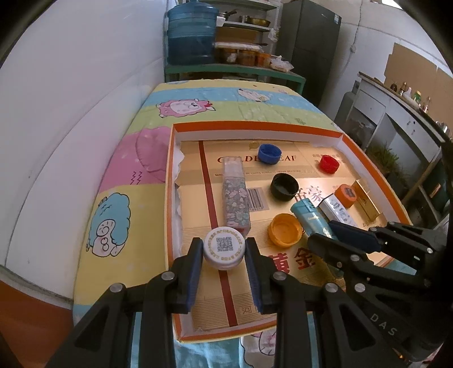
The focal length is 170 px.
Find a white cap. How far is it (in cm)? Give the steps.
Location: (224, 245)
Edges: (224, 226), (224, 270)
Span in the image = 270 − 226 = 44 px
Physical span ≈ 3.1 cm
Depth = focal length × physical span ÷ span in the image = 170 × 3.1 ÷ 44 = 12.0 cm
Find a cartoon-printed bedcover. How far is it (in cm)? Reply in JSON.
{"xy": [123, 249], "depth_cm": 13.1}
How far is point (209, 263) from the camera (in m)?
0.113
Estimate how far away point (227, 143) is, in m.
0.235
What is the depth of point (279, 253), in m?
0.142
